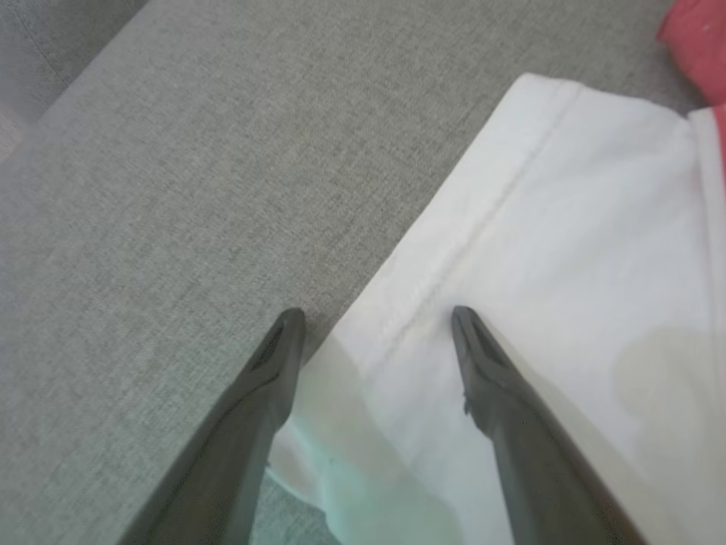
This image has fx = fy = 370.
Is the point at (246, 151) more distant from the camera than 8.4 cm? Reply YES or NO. YES
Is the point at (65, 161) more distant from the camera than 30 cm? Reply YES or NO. NO
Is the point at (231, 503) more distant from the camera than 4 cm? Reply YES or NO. YES
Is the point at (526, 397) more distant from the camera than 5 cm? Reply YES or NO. YES
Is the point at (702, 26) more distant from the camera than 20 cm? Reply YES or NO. NO
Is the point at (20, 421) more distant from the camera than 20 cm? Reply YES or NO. NO
